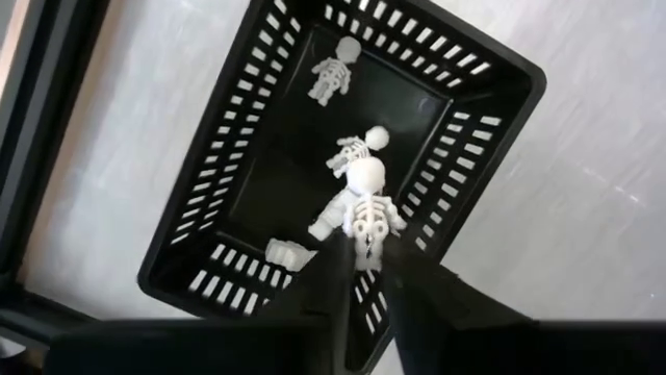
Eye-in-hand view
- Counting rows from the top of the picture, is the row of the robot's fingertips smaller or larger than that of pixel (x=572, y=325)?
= smaller
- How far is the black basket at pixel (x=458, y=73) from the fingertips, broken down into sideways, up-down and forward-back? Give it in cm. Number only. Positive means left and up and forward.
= [-4.5, 5.3, 6.4]
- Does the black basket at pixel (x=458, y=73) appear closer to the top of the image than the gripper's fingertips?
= yes
